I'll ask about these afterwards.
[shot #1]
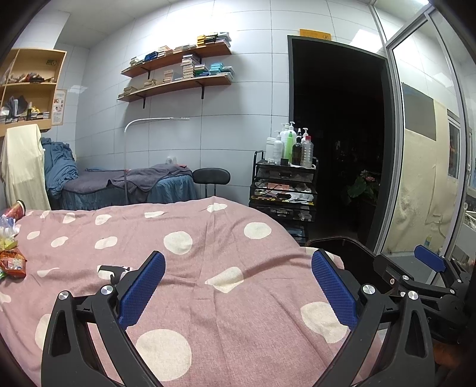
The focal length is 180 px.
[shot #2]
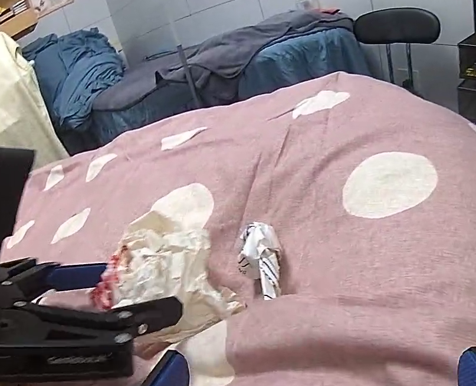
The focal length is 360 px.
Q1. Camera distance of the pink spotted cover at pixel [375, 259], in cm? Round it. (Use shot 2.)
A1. 19

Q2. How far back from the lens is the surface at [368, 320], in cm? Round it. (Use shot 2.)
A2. 13

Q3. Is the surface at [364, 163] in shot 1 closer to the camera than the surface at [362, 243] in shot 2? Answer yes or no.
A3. no

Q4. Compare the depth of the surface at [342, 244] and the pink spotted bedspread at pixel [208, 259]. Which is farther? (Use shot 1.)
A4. surface at [342, 244]

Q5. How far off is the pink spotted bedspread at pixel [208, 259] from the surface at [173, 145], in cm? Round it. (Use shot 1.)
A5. 145

